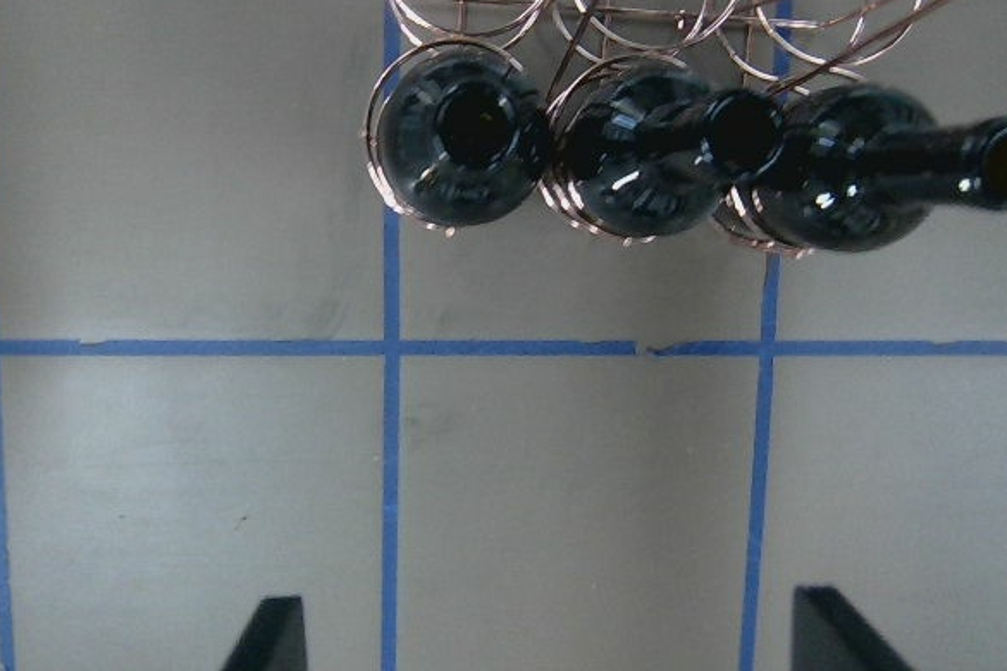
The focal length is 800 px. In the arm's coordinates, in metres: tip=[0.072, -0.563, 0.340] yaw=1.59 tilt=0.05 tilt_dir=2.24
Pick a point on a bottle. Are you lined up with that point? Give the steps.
Bottle: at (649, 153)
Where the gripper would land: (484, 372)
Gap right in the picture ≈ 0.057 m
Gap up in the picture ≈ 0.109 m
Picture right, in the arm's axes = (cos(yaw), sin(yaw)) = (cos(1.59), sin(1.59)) = (-0.019, 1.000)
Picture up, in the arm's axes = (-sin(yaw), cos(yaw)) = (-1.000, -0.019)
Move = gap right · picture right + gap up · picture up = 0.057 · (-0.019, 1.000) + 0.109 · (-1.000, -0.019) = (-0.110, 0.055) m
Goal = tip + move = (0.072, -0.563) + (-0.110, 0.055) = (-0.038, -0.508) m
Length of the move = √((-0.110)² + 0.055²) = 0.123 m
Lined up (within 0.02 m)? 0.123 ≥ 0.02, so no
